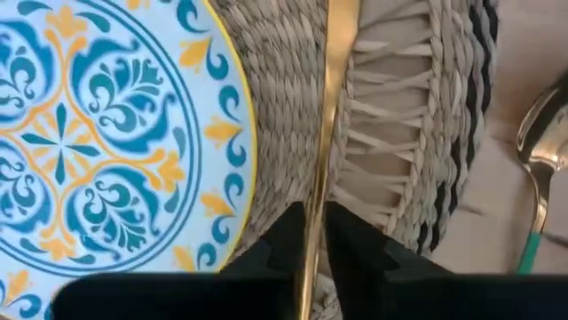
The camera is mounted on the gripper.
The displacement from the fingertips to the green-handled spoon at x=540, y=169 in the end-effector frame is 115 millimeters right, 3 millimeters up and 34 millimeters forward.
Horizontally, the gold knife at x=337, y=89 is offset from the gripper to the right.
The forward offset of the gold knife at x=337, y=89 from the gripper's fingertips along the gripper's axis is 45 millimeters.
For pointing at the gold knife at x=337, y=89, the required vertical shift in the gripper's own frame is up.
